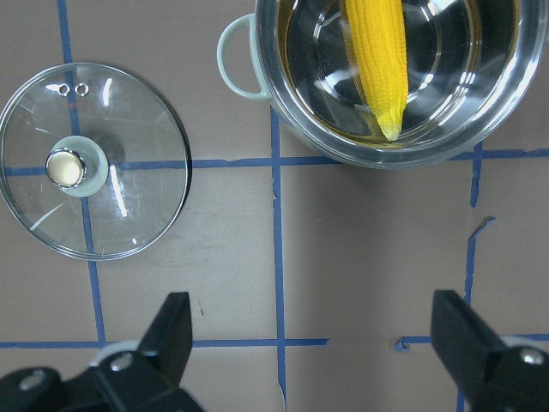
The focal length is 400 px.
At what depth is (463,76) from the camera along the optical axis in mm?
390

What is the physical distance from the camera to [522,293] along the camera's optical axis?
1.648 ft

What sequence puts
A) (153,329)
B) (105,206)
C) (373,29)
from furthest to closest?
(105,206) > (373,29) > (153,329)

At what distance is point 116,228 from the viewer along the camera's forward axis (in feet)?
1.65

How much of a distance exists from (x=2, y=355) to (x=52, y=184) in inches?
9.95

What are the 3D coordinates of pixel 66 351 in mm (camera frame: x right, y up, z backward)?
(-288, -197, -536)

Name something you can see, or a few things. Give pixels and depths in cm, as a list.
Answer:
- lid [94,160]: 45.6 cm
- corn [378,60]: 37.1 cm

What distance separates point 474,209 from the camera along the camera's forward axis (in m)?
0.48

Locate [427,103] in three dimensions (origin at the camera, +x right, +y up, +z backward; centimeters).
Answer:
(15.0, 10.4, -41.2)

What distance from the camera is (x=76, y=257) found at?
1.676 feet

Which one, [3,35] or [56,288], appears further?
[56,288]

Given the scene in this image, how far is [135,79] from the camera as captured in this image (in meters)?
0.47

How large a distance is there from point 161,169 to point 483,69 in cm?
36.3

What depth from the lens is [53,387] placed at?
0.305 ft

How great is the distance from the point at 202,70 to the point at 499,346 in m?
0.43

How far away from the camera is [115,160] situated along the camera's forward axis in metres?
0.49

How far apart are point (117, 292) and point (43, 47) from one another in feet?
1.01
